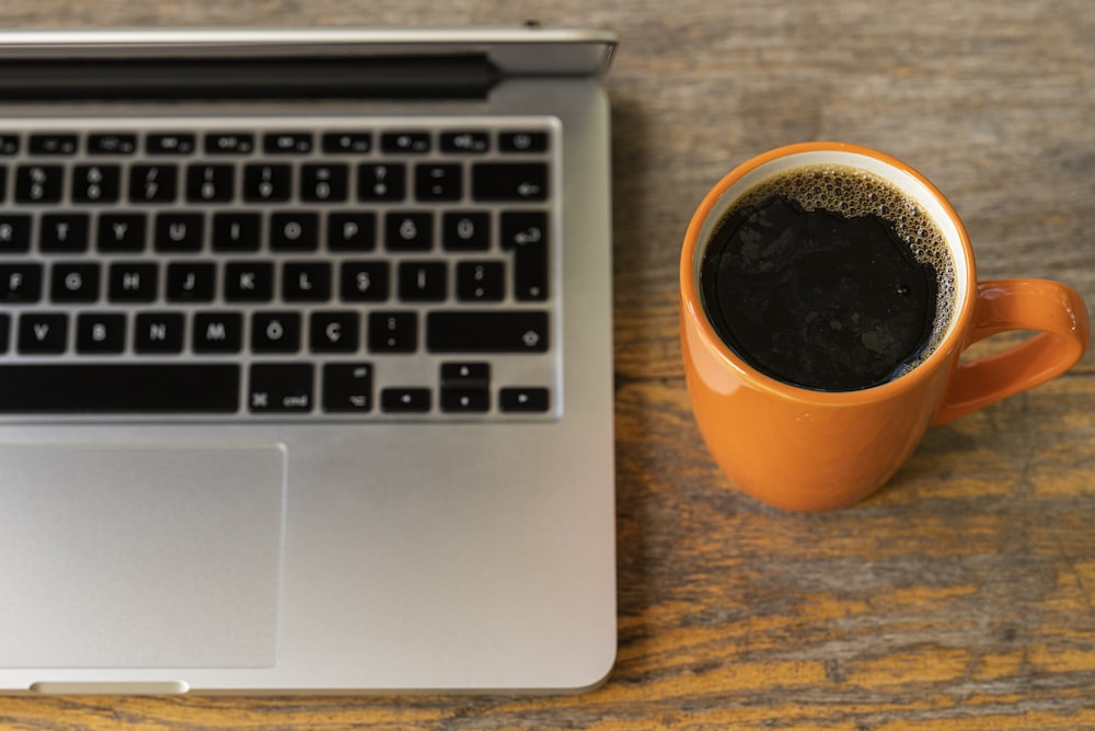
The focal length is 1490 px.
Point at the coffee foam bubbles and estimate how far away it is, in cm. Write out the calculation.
Location: (878, 204)
Edge pixels: (788, 169), (957, 285)
Span in the image = sqrt((957 - 788)**2 + (285 - 169)**2) = 205 px
True span ~ 5.9 cm
Distance from the camera = focal length * true span / span in the image = 1490 * 5.9 / 205 = 42.9 cm
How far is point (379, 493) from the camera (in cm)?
49.1
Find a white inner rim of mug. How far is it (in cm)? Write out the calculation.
Location: (859, 163)
Edge pixels: (732, 185), (961, 238)
Span in the image = sqrt((961 - 732)**2 + (238 - 185)**2) = 235 px
True span ~ 6.8 cm
Distance from the camera = focal length * true span / span in the image = 1490 * 6.8 / 235 = 43.1 cm
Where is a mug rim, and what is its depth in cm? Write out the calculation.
Location: (805, 391)
Edge pixels: (682, 249), (971, 317)
Span in the image = sqrt((971 - 682)**2 + (317 - 249)**2) = 297 px
True span ~ 8.2 cm
Distance from the camera = focal length * true span / span in the image = 1490 * 8.2 / 297 = 41.1 cm
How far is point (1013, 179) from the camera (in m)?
0.53
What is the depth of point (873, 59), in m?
0.55
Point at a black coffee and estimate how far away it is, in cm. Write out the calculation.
Location: (827, 280)
Edge pixels: (702, 262), (952, 297)
Span in the image = sqrt((952 - 702)**2 + (297 - 262)**2) = 252 px
True span ~ 7.2 cm
Distance from the camera = focal length * true span / span in the image = 1490 * 7.2 / 252 = 42.6 cm
